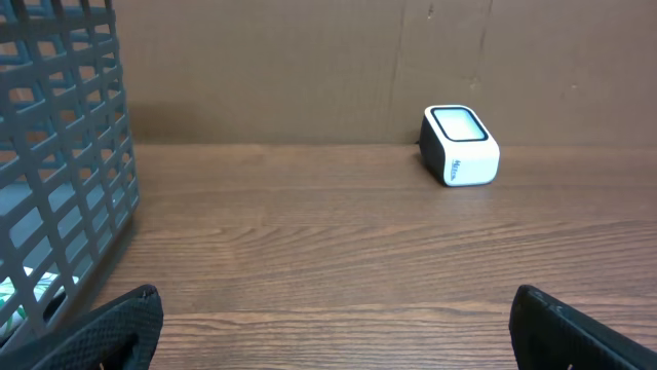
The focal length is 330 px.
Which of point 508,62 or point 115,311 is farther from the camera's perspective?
point 508,62

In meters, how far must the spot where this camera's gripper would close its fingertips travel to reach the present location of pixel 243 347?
0.207

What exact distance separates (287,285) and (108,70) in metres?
0.258

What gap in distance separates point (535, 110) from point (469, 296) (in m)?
0.472

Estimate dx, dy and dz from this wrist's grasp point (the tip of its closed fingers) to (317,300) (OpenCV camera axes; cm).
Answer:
(-1.0, 7.3, 21.4)

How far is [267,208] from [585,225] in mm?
413

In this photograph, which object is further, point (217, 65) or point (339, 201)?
point (217, 65)

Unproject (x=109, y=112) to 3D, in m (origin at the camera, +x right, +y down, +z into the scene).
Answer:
(-0.196, -0.065, 0.293)

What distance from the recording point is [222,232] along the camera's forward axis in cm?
39.0

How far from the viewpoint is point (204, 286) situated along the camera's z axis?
0.319 m

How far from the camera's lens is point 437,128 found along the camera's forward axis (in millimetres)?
504

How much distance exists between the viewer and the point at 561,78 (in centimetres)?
60.1

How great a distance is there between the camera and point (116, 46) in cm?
29.6

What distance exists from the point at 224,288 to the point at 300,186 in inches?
8.06

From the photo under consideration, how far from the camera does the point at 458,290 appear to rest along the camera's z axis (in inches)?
12.81

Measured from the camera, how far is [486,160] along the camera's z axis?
488 mm

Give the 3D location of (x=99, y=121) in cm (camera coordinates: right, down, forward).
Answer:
(-19.3, -5.4, 27.7)

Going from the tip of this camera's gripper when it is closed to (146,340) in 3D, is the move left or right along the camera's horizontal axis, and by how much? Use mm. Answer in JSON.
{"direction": "left", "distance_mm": 45}

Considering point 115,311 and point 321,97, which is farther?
point 321,97

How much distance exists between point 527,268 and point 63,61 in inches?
17.69

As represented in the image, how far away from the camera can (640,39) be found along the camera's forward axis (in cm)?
57.5

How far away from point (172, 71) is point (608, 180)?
0.738 metres

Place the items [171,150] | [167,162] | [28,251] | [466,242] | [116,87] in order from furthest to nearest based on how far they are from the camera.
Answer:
[171,150] > [167,162] > [466,242] > [116,87] > [28,251]

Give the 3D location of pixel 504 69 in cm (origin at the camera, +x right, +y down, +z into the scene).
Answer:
(30.9, -20.6, 58.6)

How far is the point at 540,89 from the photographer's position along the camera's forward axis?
23.93 inches

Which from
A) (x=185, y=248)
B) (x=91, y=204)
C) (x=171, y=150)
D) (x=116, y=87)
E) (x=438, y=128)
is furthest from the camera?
(x=171, y=150)

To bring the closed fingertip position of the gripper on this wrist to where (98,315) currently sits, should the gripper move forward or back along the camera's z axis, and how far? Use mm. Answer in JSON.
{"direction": "back", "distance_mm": 24}
